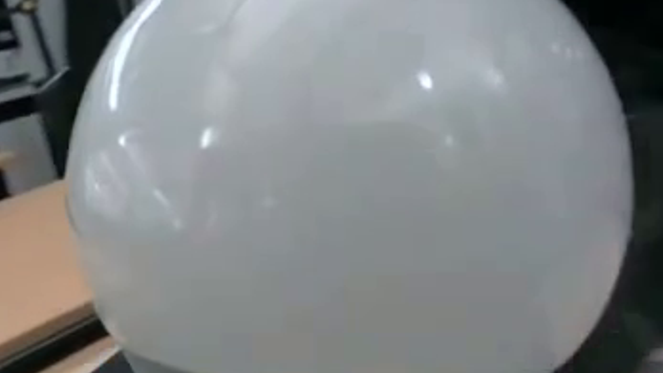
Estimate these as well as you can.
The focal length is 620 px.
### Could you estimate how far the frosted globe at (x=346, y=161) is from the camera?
6.1 cm

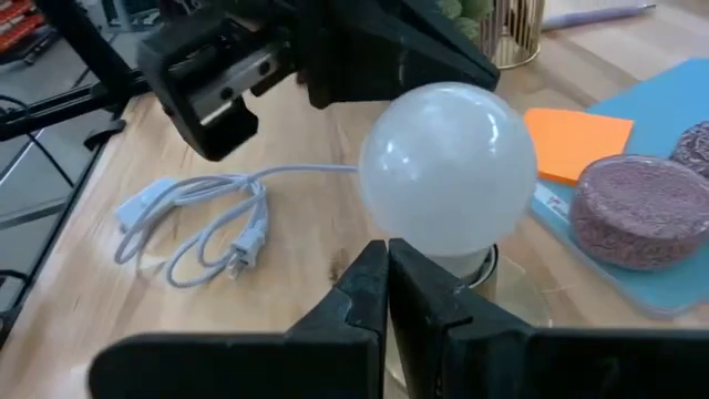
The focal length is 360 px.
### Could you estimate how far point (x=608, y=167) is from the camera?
20.5 cm

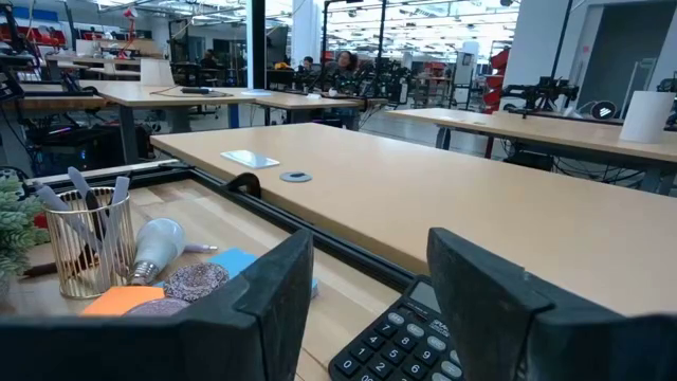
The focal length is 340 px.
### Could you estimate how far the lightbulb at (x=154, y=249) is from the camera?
41.4 cm

